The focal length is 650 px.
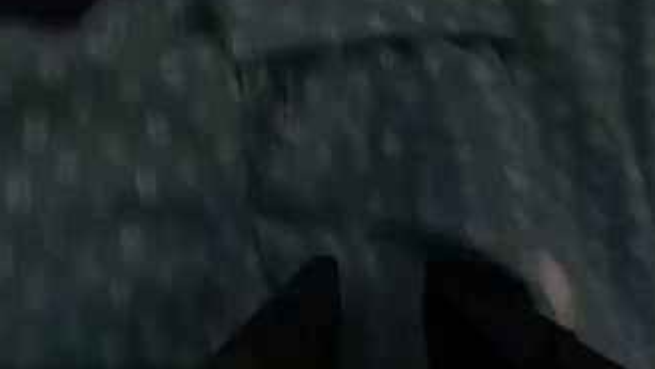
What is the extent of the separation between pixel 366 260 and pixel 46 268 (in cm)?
4.9

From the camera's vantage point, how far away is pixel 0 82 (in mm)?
104

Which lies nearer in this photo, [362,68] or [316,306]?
[316,306]

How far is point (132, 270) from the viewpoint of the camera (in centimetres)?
9.9

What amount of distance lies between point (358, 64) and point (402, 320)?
1.84 inches

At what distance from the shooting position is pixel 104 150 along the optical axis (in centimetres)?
10.5

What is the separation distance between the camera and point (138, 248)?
0.330ft

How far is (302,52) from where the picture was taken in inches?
4.64

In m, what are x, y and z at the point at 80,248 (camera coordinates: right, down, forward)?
(-0.037, 0.010, 0.098)

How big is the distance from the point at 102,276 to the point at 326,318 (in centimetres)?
3.7

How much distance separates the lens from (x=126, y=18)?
0.389ft

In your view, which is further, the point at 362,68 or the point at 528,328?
the point at 362,68

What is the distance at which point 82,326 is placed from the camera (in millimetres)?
96

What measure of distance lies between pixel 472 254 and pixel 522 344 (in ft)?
0.114

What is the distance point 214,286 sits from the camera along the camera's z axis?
10.3 centimetres

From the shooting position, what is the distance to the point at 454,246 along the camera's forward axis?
0.108 meters

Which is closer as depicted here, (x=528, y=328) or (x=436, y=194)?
(x=528, y=328)

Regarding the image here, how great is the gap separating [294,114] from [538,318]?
0.177 feet

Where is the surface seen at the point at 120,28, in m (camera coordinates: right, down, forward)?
(-0.037, -0.028, 0.117)

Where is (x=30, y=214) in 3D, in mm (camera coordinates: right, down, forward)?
(-45, 5, 99)

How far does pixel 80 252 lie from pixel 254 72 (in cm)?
4.3
